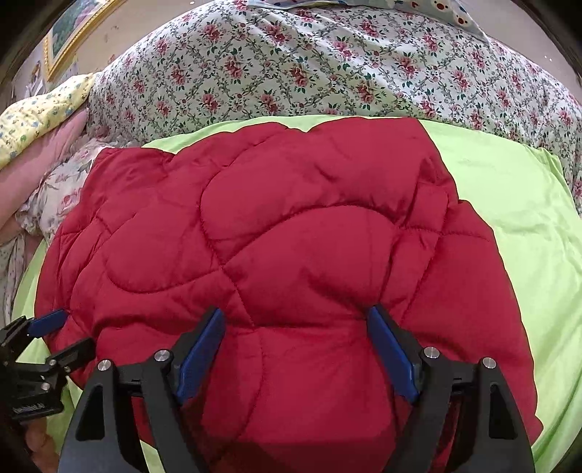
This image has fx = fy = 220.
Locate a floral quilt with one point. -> (x=327, y=66)
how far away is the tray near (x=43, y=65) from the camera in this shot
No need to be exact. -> This photo doesn't show any tray.
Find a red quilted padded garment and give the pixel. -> (x=273, y=237)
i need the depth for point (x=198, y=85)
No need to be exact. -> 0.38 m.
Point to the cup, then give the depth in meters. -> I can't see the cup here.
